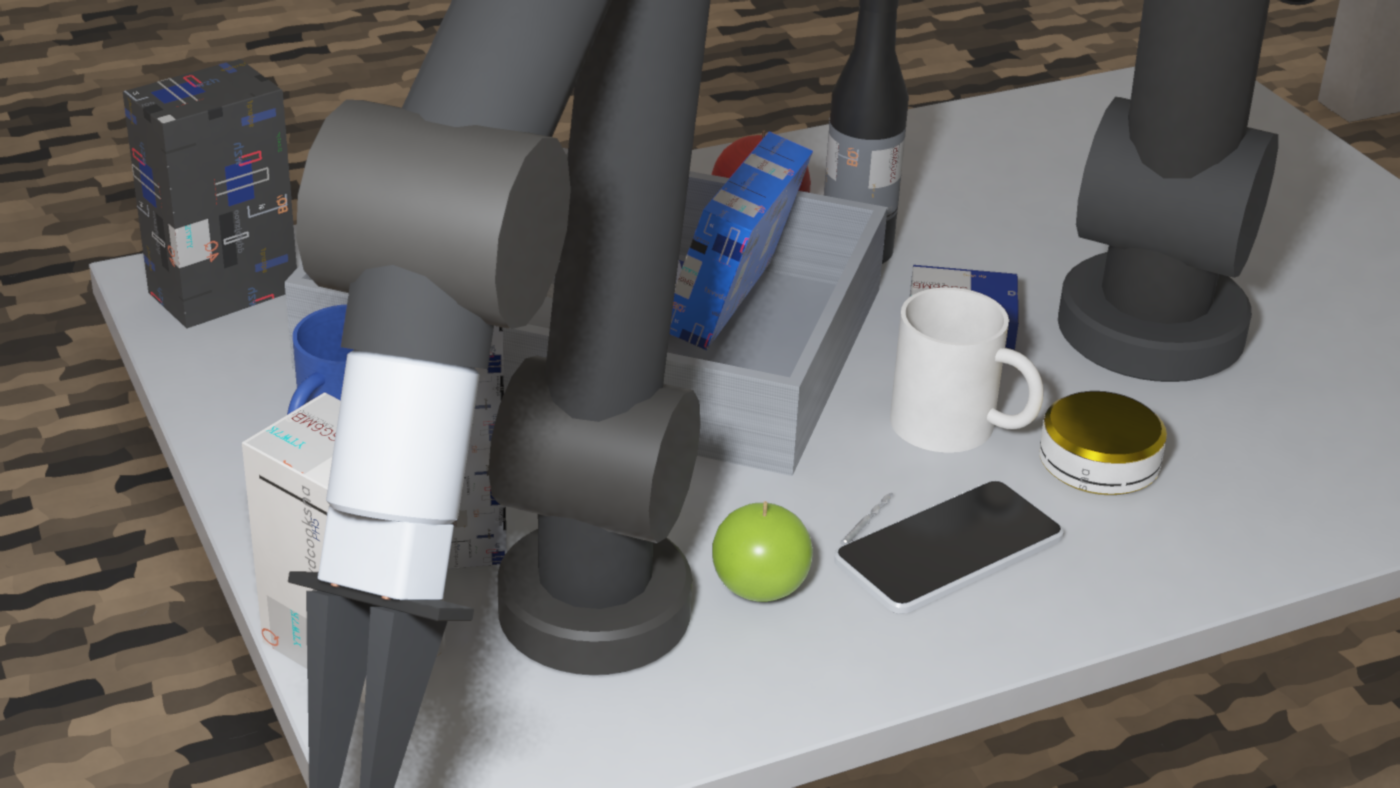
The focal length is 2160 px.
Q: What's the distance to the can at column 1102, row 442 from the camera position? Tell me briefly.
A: Somewhere near 1.48 metres.
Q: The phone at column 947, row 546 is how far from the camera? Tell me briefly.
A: 1.42 metres, roughly.
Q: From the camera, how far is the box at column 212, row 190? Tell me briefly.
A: Close to 1.57 metres.
